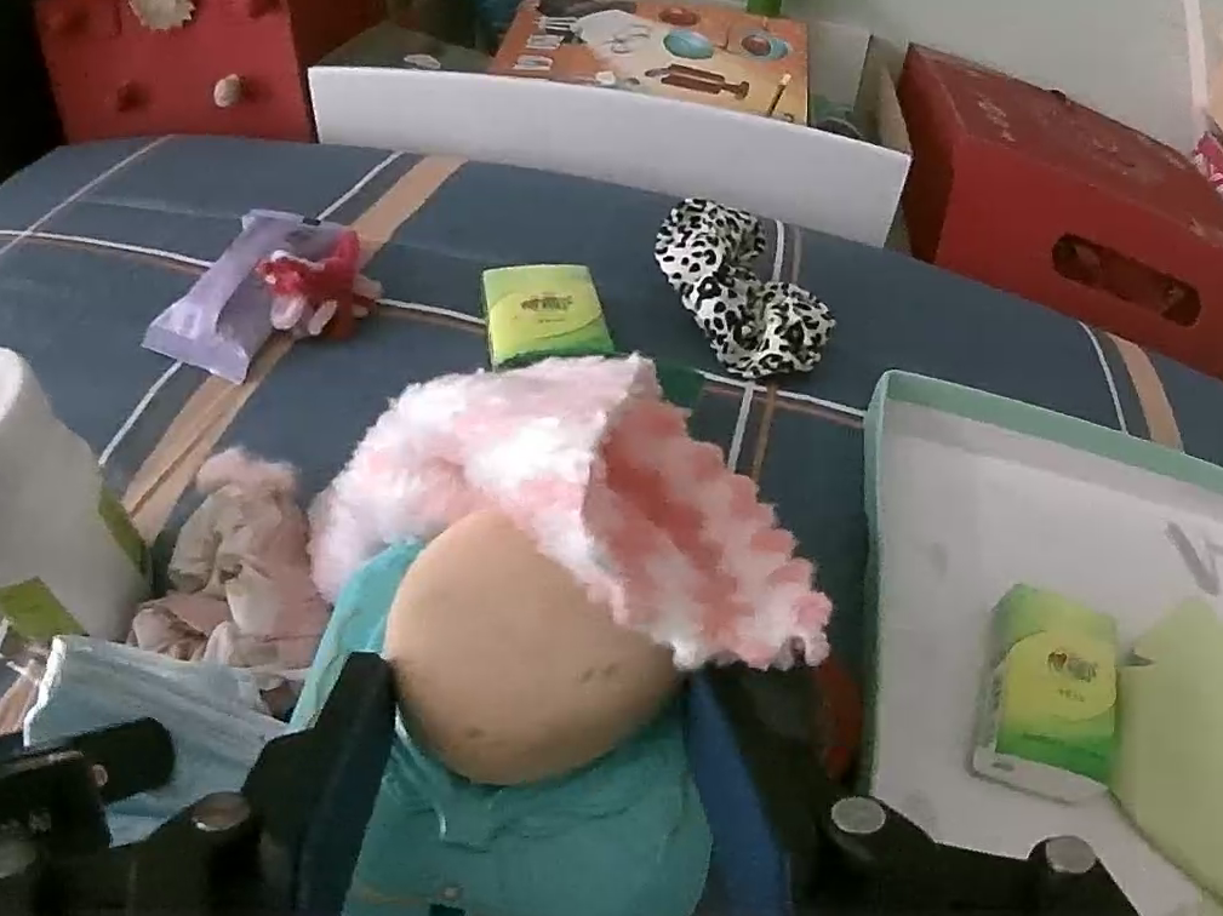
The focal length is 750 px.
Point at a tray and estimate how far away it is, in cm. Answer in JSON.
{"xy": [990, 493], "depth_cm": 26.0}
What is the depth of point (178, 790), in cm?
16.8
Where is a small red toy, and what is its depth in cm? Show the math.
Position in the image: (324, 297)
Endpoints: (273, 306), (366, 277)
Size in pixels = √((366 − 273)² + (306 − 277)²) = 97 px
Real size ≈ 4.2 cm
Distance = focal length × real size ÷ size in pixels = 750 × 4.2 ÷ 97 = 32.5 cm
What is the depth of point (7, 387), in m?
0.165
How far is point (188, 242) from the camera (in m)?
0.367
